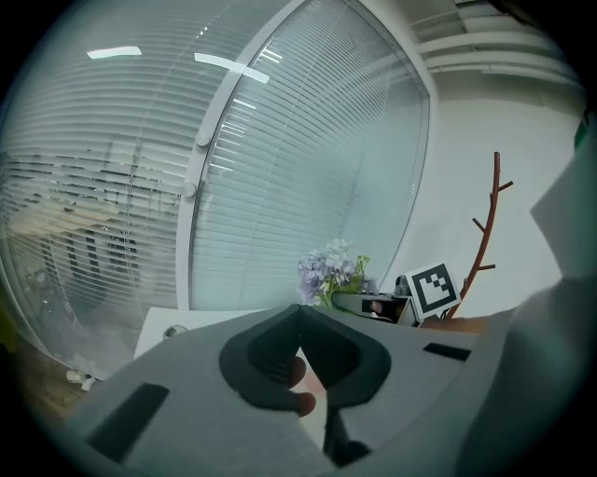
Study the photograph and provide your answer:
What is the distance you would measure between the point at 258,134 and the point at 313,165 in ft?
0.568

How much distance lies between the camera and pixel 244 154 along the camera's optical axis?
0.952ft

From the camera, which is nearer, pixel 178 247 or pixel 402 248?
pixel 178 247

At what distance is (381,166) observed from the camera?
0.527 metres

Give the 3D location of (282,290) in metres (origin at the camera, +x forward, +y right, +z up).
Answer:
(0.477, -0.060, -0.190)

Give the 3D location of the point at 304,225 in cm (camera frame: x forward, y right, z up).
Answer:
(43.6, 1.7, 3.3)

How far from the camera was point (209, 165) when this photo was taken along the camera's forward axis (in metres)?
0.260

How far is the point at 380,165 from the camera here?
0.519m

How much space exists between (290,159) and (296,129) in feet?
0.282

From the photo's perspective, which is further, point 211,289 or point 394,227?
point 394,227

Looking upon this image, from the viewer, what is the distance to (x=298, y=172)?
1.212ft

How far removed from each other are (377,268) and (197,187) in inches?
36.78

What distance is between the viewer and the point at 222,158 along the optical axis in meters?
0.270

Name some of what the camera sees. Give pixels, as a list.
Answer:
- pink vase [296, 375]

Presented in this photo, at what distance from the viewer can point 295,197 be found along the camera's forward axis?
0.390m

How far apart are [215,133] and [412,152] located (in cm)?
98.9

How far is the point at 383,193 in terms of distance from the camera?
586 mm

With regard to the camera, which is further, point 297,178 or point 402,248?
point 402,248
